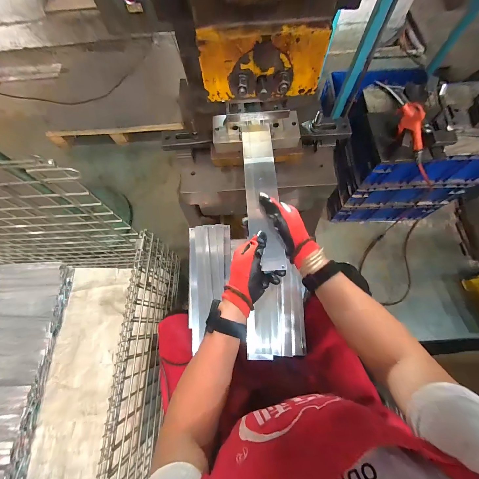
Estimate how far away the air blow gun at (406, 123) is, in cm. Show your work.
Opposite edges: (383, 83), (418, 166)
True size ≈ 25.4 cm
Apparent size = √((418 - 383)² + (166 - 83)²) = 90 px
Focal length ≈ 240 px
Distance from the camera = focal length × true size / apparent size = 240 × 25.4 / 90 = 67.7 cm
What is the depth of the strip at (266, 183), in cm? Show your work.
Opposite edges: (253, 127), (270, 271)
True size ≈ 28.2 cm
Apparent size = √((270 - 253)² + (271 - 127)²) = 145 px
Distance from the camera = focal length × true size / apparent size = 240 × 28.2 / 145 = 46.7 cm
